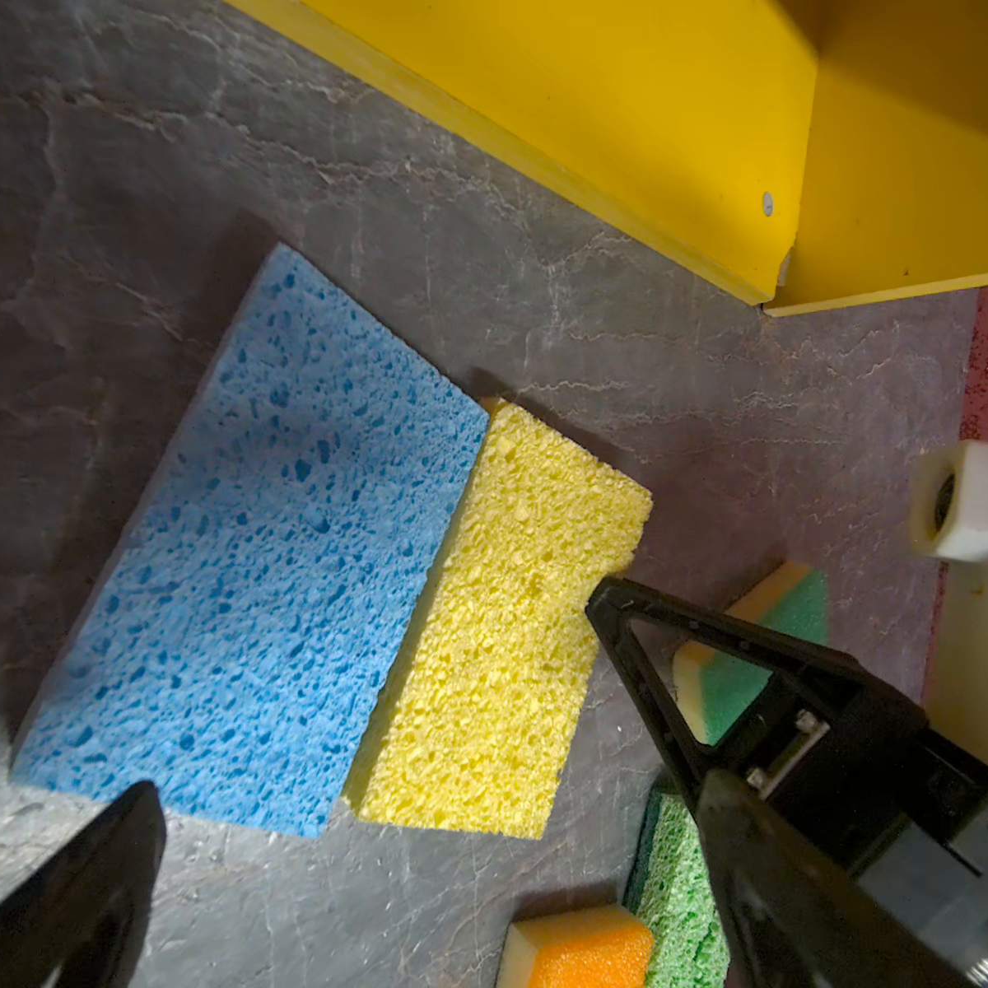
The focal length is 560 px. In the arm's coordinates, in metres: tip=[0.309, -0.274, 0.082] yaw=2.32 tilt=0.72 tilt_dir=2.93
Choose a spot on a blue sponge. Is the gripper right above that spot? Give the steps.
Blue sponge: at (216, 681)
Spot straight below the gripper: (303, 687)
Gap right in the image ~ -0.021 m
Gap up in the image ~ 0.006 m
Image right, in the arm's axes = (cos(yaw), sin(yaw)) = (cos(2.32), sin(2.32)) = (-0.681, 0.732)
Image up, in the arm's axes = (-sin(yaw), cos(yaw)) = (-0.732, -0.681)
Move = gap right * image right + gap up * image up = -0.021 * (-0.681, 0.732) + 0.006 * (-0.732, -0.681) = (0.010, -0.019) m
New position = tip + move = (0.309, -0.274) + (0.010, -0.019) = (0.319, -0.293) m
Length of the move = sqrt(0.010**2 + (-0.019)**2) = 0.021 m
Lined up (within 0.02 m)? 0.021 >= 0.02, so no
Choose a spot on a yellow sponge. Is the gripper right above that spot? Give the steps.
Yellow sponge: at (463, 752)
Spot straight below the gripper: (303, 687)
Gap right in the image ~ 0.050 m
Gap up in the image ~ -0.031 m
Image right, in the arm's axes = (cos(yaw), sin(yaw)) = (cos(2.32), sin(2.32)) = (-0.681, 0.732)
Image up, in the arm's axes = (-sin(yaw), cos(yaw)) = (-0.732, -0.681)
Move = gap right * image right + gap up * image up = 0.050 * (-0.681, 0.732) + (-0.031) * (-0.732, -0.681) = (-0.011, 0.058) m
New position = tip + move = (0.309, -0.274) + (-0.011, 0.058) = (0.298, -0.216) m
Length of the move = sqrt((-0.011)**2 + 0.058**2) = 0.059 m
Lined up (within 0.02 m)? 0.059 >= 0.02, so no
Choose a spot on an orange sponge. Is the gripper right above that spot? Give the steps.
Orange sponge: at (589, 948)
Spot straight below the gripper: (303, 687)
Gap right in the image ~ 0.109 m
Gap up in the image ~ -0.122 m
Image right, in the arm's axes = (cos(yaw), sin(yaw)) = (cos(2.32), sin(2.32)) = (-0.681, 0.732)
Image up, in the arm's axes = (-sin(yaw), cos(yaw)) = (-0.732, -0.681)
Move = gap right * image right + gap up * image up = 0.109 * (-0.681, 0.732) + (-0.122) * (-0.732, -0.681) = (0.015, 0.163) m
New position = tip + move = (0.309, -0.274) + (0.015, 0.163) = (0.324, -0.111) m
Length of the move = sqrt(0.015**2 + 0.163**2) = 0.164 m
Lined up (within 0.02 m)? 0.164 >= 0.02, so no
